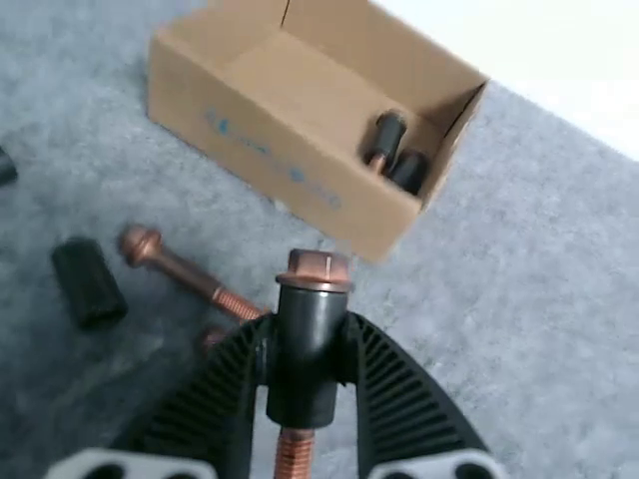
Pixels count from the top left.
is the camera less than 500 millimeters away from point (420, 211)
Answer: Yes
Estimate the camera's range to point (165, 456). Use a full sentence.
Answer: Along the camera's viewing axis, point (165, 456) is 74 millimeters out.
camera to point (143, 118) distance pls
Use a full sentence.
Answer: The camera is separated from point (143, 118) by 249 millimeters.
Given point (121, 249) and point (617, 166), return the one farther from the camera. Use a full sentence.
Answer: Between point (121, 249) and point (617, 166), the one lying at greater depth is point (617, 166).
